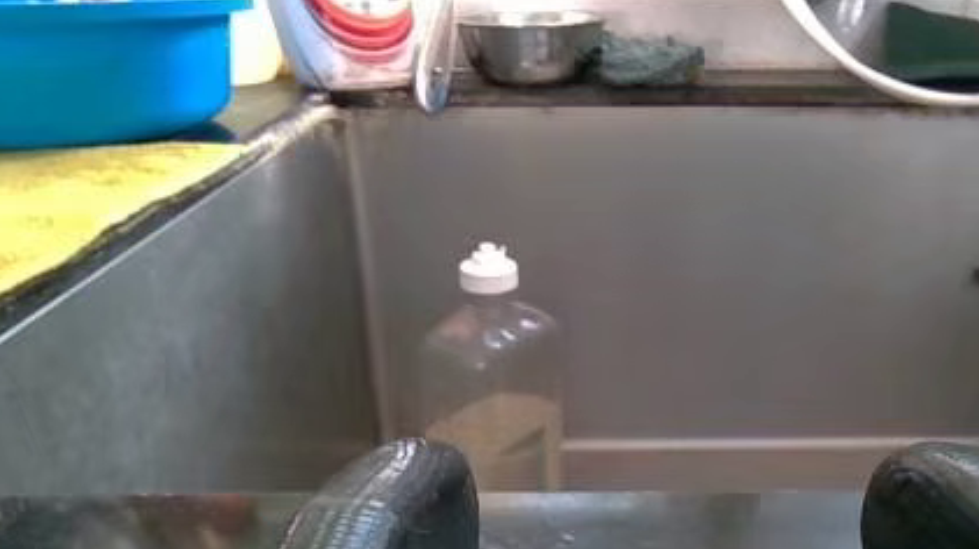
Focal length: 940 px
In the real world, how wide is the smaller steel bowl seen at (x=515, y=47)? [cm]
Around 3.6 cm across.
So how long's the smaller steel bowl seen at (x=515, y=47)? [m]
Around 0.074 m, longest side.
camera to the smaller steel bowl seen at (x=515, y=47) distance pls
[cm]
Maybe 50.8 cm.
